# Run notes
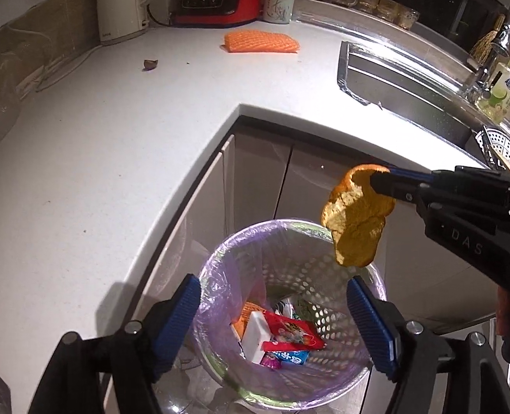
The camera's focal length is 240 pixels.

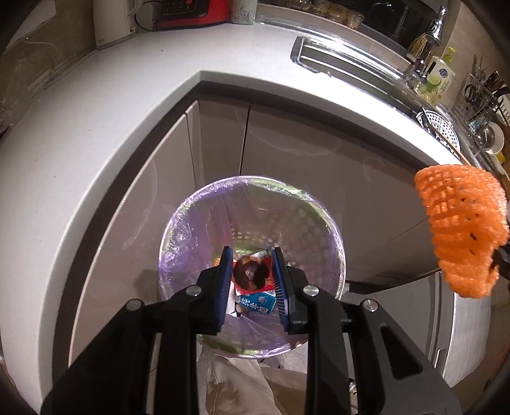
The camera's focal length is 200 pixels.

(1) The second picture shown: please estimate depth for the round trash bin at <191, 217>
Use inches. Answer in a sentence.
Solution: That's 11.0 in.
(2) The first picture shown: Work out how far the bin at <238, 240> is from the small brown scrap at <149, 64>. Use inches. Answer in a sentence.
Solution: I get 12.5 in.
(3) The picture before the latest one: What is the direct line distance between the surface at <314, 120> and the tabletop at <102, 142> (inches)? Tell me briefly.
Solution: Around 9.3 in.
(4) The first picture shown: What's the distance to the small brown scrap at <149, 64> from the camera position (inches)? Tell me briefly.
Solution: Close to 12.4 in.
